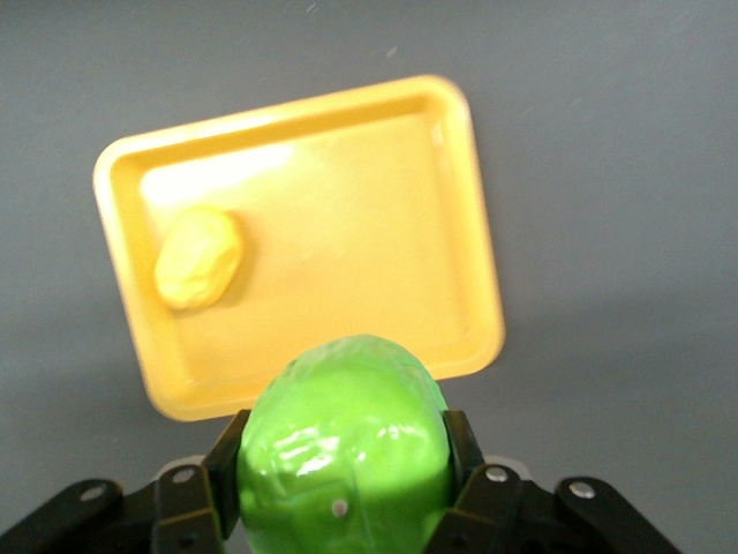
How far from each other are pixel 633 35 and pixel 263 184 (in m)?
0.36

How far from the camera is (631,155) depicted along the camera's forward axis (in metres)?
0.41

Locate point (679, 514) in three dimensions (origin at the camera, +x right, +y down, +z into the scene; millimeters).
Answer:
(313, 240, 450)

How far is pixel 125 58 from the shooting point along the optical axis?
1.319ft

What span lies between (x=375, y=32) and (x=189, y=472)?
394 mm

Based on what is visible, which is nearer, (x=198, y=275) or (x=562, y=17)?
(x=198, y=275)

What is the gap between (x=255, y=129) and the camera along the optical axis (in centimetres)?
39.2

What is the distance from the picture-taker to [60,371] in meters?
0.44

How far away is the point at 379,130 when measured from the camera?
0.41 m

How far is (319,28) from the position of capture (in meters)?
0.40

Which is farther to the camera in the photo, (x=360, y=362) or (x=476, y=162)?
(x=476, y=162)

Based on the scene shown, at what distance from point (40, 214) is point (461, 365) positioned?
1.377ft

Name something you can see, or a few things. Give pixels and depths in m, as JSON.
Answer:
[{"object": "apple", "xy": [344, 453], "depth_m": 0.117}]

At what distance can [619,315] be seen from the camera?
42.5cm

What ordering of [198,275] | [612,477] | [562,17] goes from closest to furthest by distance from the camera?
[198,275], [562,17], [612,477]

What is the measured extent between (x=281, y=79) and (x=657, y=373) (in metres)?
0.45

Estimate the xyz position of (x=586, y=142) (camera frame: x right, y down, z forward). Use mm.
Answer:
(196, -125, 406)

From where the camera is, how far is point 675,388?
43.4 centimetres
